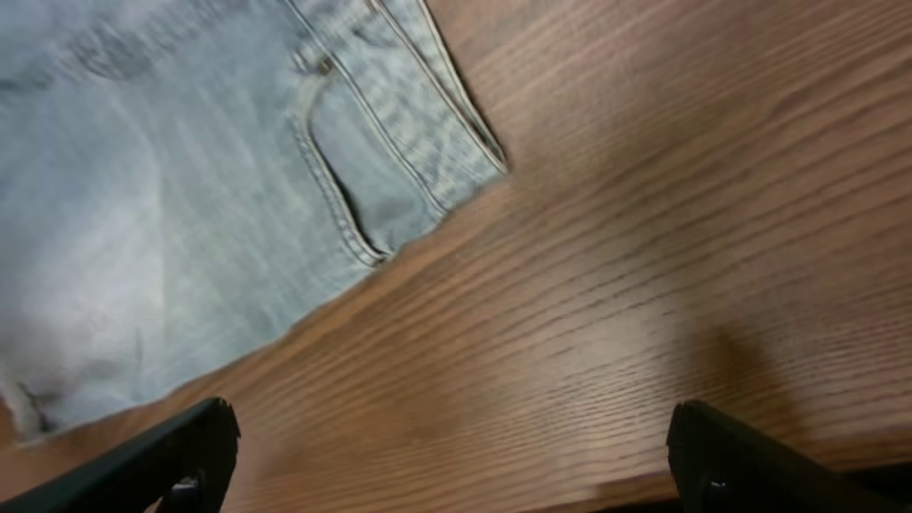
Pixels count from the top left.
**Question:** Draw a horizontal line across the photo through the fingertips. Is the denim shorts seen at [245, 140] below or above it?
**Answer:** Above

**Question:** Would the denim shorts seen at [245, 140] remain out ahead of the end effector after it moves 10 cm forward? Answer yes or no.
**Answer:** Yes

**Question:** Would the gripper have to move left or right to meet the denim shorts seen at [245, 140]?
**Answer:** Left

